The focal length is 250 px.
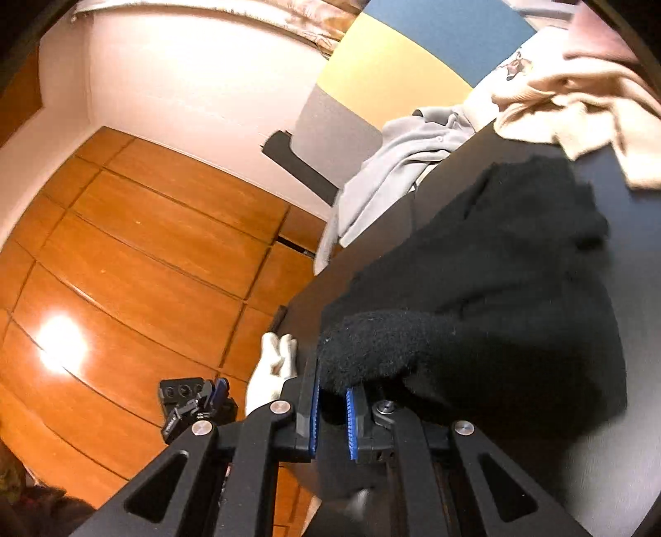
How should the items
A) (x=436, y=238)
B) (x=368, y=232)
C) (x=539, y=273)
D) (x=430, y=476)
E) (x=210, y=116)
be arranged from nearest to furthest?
(x=430, y=476)
(x=539, y=273)
(x=436, y=238)
(x=368, y=232)
(x=210, y=116)

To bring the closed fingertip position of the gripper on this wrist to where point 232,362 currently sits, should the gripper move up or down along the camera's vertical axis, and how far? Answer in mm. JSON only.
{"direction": "down", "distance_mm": 313}

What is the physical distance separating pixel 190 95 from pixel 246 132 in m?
0.44

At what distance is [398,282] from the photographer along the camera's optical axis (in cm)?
29.6

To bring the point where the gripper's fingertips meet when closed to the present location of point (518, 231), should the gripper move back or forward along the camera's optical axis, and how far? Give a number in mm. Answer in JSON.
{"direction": "forward", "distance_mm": 33}

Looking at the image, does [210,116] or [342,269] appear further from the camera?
[210,116]

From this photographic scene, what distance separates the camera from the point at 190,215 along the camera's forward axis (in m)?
1.26

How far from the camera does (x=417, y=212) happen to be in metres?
0.40

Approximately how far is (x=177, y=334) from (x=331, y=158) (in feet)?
3.54

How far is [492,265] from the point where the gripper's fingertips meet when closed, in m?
0.15

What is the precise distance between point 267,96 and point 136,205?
0.95 metres

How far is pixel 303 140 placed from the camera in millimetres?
1006

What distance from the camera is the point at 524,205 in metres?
0.16

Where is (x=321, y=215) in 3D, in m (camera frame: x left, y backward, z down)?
(0.059, -1.698, -0.518)

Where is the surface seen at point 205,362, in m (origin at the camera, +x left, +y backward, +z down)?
(0.587, -1.074, 0.343)

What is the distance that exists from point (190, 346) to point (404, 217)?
109.2 centimetres

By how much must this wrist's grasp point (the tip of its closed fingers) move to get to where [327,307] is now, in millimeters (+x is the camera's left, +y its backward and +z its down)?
(5, -331, -6)

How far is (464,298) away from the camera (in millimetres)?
191

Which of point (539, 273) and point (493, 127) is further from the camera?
point (493, 127)

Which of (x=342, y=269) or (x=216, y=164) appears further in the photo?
(x=216, y=164)

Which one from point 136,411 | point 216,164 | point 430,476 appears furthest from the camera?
point 216,164

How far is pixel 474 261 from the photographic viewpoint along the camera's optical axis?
198 millimetres

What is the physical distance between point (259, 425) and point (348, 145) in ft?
3.53

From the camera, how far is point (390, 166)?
27.74 inches

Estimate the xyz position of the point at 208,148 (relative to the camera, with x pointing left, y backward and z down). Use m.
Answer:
(0.771, -1.312, -0.903)

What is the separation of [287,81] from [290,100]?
0.11m

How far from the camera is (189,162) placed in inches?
53.09
